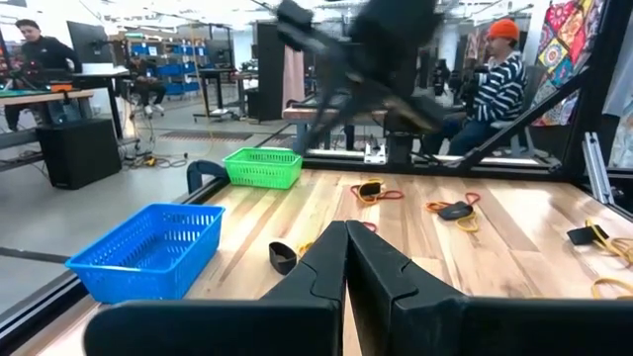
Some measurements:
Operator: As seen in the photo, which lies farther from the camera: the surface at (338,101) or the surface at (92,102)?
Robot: surface at (92,102)
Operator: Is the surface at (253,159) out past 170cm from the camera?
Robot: no
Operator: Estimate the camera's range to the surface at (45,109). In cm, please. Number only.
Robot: 299.4
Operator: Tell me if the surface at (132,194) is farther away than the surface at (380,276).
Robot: yes
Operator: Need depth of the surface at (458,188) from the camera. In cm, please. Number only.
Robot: 65.8
